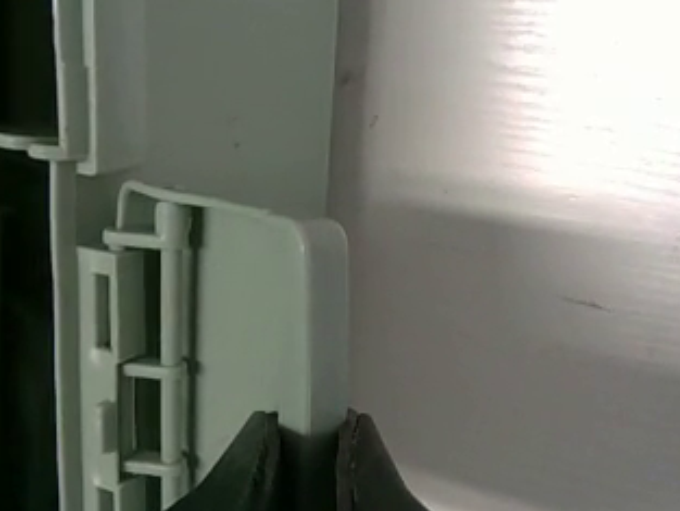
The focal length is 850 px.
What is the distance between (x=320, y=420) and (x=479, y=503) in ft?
0.463

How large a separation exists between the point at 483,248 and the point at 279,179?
64 millimetres

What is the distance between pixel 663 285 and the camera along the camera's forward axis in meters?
0.222

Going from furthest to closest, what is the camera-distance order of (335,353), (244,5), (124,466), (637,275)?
(637,275) → (244,5) → (124,466) → (335,353)

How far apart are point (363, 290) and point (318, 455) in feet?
0.441

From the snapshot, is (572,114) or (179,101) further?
(572,114)

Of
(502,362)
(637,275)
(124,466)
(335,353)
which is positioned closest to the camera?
(335,353)

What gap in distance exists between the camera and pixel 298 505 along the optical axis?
13.1cm

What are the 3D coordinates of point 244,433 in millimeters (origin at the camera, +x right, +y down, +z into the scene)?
(-15, 27, 129)

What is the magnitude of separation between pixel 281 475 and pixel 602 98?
15.3 centimetres

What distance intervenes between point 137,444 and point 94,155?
55 millimetres

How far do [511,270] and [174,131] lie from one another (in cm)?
11.0

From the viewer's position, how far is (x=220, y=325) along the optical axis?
0.148 metres

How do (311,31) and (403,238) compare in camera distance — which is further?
(403,238)

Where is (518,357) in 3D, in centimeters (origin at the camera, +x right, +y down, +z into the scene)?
(5.2, 3.0, 24.4)

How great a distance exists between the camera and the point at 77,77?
151 mm

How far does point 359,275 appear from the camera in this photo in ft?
0.870

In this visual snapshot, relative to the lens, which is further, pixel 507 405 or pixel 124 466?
pixel 507 405

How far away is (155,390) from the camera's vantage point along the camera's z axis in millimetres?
159

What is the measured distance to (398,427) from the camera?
26.6 cm

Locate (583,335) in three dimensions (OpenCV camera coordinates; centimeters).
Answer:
(6.7, 2.2, 23.4)

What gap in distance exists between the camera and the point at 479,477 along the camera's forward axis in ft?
0.837

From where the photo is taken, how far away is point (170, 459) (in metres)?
0.158
